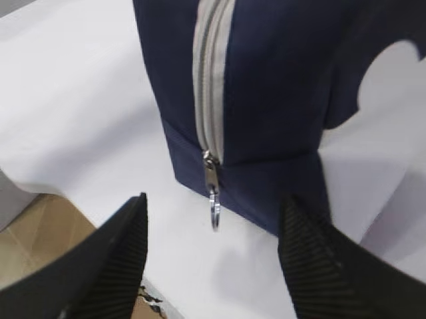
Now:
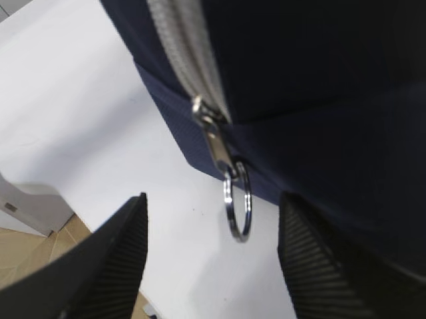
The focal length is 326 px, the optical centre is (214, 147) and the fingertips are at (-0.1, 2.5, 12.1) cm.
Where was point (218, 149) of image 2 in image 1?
[211, 177]
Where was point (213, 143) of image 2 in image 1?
[209, 173]
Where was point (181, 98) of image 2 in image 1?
[194, 147]
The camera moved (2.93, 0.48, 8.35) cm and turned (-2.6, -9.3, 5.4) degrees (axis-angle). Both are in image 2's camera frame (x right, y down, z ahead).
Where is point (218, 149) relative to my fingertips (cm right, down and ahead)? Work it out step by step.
In image 1: (211, 177)
Lens distortion: small
Corrected for the turn = (211, 177) rotated by (2.6, 9.3, -5.4) degrees = (266, 160)
Shift in x = 266 − 218 = 48 px
Pixels from centre = 266 − 214 = 52 px
Depth = (focal length × move right − pixels from centre × move ahead) ÷ shift = (326 × 2.93 − 52 × 8.35) ÷ 48 = (955.18 − 434.2) ÷ 48 = 520.98 ÷ 48 = 10.9 cm
Right of the camera = (x − centre x) × depth ÷ focal length = (218 − 214) × 10.9 ÷ 326 = 0.1 cm
Down from the camera = (y − centre y) × depth ÷ focal length = (149 − 147) × 10.9 ÷ 326 = 0.1 cm
Offset = (right, down, depth) − fingertips = (0.1, 0.1, 10.9) − (-0.1, 2.5, 12.1) = (0.2, -2.4, -1.2) cm
Between the fingers? no
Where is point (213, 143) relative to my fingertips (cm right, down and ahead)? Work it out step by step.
In image 1: (209, 173)
Lens distortion: small
Corrected for the turn = (209, 173) rotated by (2.6, 9.3, -5.4) degrees = (264, 156)
Shift in x = 264 − 213 = 51 px
Pixels from centre = 264 − 214 = 50 px
Depth = (focal length × move right − pixels from centre × move ahead) ÷ shift = (326 × 2.93 − 50 × 8.35) ÷ 51 = (955.18 − 417.5) ÷ 51 = 537.68 ÷ 51 = 10.5 cm
Right of the camera = (x − centre x) × depth ÷ focal length = (213 − 214) × 10.5 ÷ 326 = 0.0 cm
Down from the camera = (y − centre y) × depth ÷ focal length = (143 − 147) × 10.5 ÷ 326 = -0.1 cm
Offset = (right, down, depth) − fingertips = (0.0, -0.1, 10.5) − (-0.1, 2.5, 12.1) = (0.1, -2.6, -1.6) cm
Between the fingers? no
